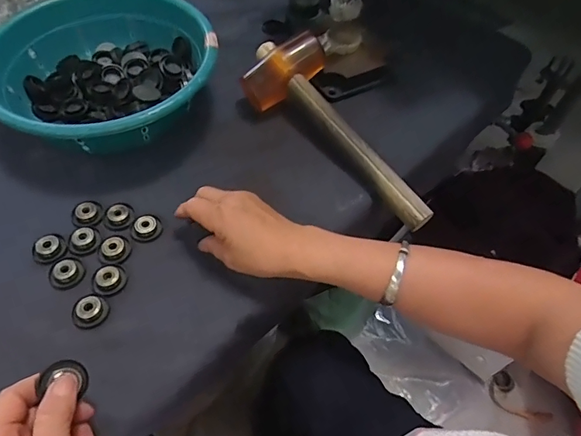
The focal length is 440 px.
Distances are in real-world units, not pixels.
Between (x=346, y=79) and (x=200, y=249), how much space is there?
313 millimetres

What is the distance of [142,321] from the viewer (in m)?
0.414

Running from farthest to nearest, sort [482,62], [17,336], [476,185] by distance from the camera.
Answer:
1. [482,62]
2. [476,185]
3. [17,336]

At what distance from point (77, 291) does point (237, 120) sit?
0.279m

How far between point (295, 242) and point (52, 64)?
439 mm

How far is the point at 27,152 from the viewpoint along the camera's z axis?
538 millimetres

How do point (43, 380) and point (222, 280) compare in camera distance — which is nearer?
point (43, 380)

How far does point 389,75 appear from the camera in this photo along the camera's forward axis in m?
0.626

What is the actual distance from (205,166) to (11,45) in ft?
0.890

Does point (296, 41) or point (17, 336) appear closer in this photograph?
point (17, 336)

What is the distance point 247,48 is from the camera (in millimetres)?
646

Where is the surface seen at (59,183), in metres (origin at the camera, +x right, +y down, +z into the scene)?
(-0.273, -0.041, 0.519)

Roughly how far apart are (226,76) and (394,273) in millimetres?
376

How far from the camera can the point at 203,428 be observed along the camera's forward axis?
0.799 m

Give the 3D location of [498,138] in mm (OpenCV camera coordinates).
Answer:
(579, -221, 1235)

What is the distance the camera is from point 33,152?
0.538 meters

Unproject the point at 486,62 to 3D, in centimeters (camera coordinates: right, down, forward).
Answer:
(36.2, -28.6, 82.1)

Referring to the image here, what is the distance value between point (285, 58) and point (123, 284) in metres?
0.323

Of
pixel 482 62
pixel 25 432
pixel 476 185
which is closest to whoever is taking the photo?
pixel 25 432

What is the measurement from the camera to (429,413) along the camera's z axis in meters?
0.761

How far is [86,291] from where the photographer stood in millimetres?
422

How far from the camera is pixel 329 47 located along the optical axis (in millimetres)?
596

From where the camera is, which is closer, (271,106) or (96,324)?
(96,324)
